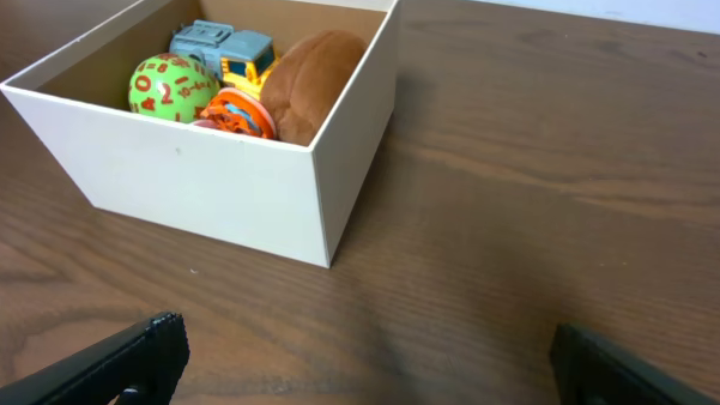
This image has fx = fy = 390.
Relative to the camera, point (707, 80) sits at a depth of 402 millimeters.
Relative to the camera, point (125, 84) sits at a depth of 289 millimeters.
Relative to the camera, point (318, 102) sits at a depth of 258 millimeters.
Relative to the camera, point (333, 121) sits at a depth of 198 millimeters.
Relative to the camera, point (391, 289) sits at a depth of 246 millimeters.
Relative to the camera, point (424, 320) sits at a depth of 232 millimeters.
